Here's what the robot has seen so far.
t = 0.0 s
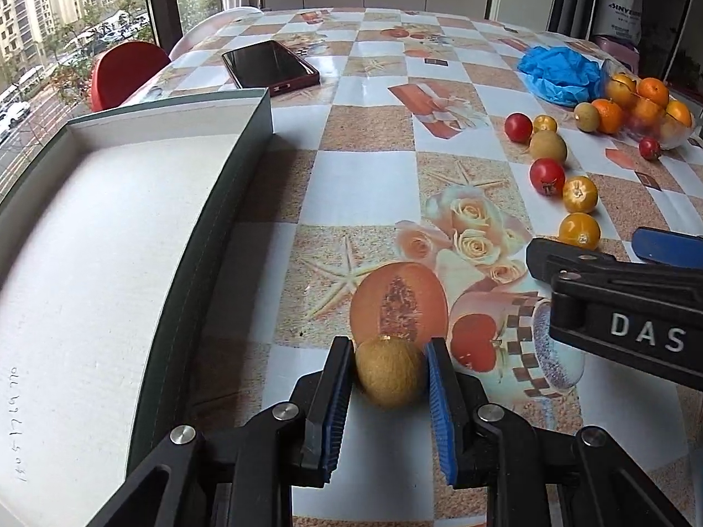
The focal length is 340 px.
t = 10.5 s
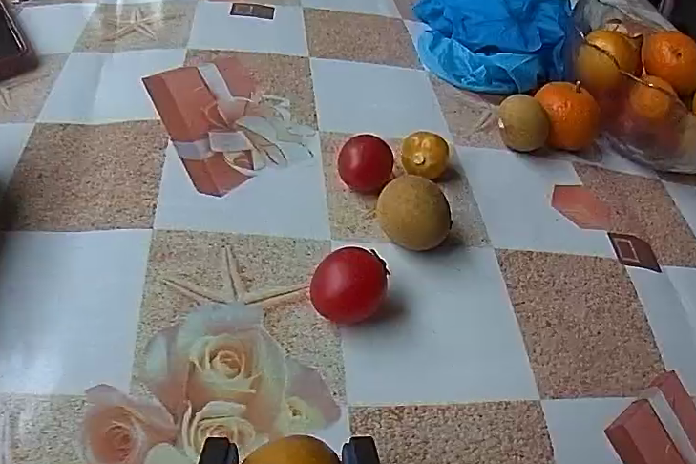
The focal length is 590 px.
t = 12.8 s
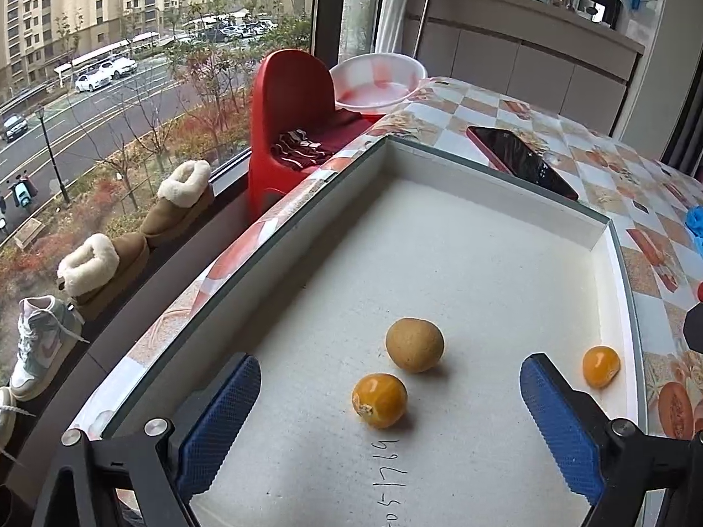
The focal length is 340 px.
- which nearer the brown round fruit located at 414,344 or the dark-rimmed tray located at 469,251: brown round fruit
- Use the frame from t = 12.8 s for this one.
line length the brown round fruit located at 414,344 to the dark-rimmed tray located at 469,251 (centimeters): 11.0
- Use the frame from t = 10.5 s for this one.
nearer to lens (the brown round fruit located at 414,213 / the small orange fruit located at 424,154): brown round fruit
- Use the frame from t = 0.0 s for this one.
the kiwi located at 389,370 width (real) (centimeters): 2.2
